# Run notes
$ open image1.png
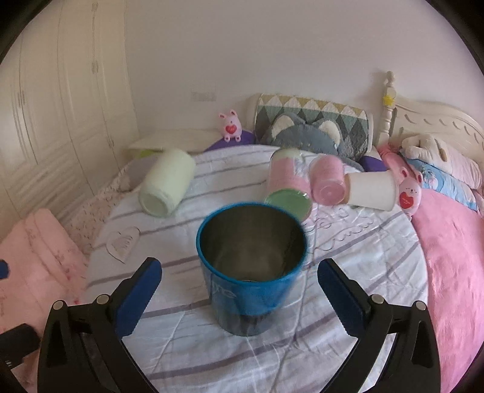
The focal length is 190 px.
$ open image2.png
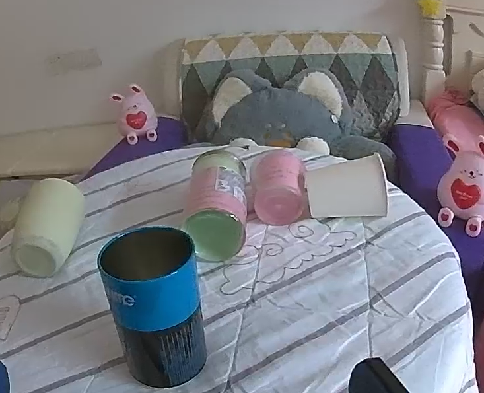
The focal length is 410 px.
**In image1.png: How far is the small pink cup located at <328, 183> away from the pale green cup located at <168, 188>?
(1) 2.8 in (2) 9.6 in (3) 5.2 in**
2

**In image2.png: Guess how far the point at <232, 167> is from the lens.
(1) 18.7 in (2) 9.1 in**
1

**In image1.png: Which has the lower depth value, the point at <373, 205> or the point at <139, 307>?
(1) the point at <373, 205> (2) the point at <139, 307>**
2

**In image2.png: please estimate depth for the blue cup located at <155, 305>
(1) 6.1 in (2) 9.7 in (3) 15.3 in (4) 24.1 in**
2

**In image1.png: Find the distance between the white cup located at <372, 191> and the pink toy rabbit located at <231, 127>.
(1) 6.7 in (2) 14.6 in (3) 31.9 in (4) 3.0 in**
3

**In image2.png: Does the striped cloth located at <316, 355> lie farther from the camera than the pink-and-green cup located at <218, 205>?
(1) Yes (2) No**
2

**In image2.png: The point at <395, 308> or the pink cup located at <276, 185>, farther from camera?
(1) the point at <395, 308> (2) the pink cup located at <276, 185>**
2

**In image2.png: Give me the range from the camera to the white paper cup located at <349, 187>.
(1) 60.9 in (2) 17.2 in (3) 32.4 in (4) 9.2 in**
2

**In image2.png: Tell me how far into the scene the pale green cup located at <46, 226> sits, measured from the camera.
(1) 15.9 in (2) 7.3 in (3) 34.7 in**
1

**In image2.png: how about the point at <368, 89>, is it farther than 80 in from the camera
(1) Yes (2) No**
2

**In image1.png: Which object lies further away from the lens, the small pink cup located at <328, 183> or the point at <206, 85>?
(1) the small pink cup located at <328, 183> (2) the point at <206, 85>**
2

